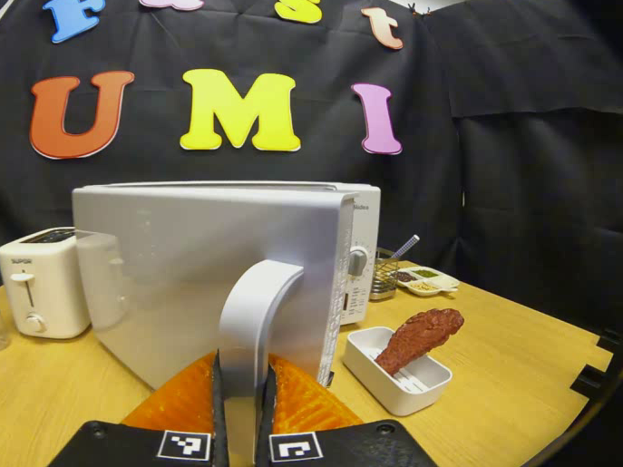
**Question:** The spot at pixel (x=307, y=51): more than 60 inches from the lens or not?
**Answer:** no

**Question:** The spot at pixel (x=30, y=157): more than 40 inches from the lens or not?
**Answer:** no

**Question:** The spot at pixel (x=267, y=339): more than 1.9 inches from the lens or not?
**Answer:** yes

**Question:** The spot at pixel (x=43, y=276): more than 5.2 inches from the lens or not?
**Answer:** yes

